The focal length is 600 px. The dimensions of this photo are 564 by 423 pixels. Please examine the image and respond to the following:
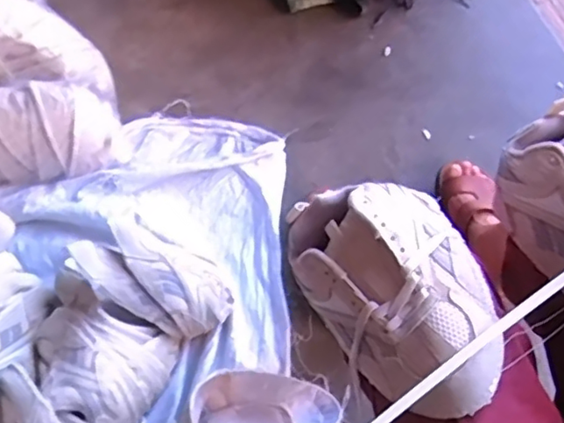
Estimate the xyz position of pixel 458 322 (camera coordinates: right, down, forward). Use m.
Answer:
(0.129, 0.081, 0.423)

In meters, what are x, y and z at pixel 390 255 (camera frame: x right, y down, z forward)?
(0.081, 0.033, 0.442)

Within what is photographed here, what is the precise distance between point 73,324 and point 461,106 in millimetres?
797

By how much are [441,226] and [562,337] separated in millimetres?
144

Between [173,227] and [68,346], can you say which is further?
[173,227]

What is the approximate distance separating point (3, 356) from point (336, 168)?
0.597m

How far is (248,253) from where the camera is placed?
1013mm

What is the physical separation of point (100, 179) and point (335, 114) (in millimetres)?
434

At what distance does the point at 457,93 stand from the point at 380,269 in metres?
0.829

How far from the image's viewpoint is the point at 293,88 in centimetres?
118.0

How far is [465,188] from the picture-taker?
95.8 centimetres

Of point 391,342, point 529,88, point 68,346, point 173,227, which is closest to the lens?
point 391,342

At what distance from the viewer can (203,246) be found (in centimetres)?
102.9

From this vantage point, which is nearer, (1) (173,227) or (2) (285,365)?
(2) (285,365)

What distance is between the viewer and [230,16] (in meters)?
1.272

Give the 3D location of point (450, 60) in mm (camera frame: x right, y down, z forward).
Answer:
(345, -305, 1220)

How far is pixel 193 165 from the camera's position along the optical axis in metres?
1.078

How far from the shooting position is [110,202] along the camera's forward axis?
1054 millimetres

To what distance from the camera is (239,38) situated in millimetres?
1241

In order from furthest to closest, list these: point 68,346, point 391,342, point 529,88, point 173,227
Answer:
point 529,88, point 173,227, point 68,346, point 391,342

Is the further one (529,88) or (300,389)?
(529,88)

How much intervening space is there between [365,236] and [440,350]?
0.102 meters

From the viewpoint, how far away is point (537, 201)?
1.559ft
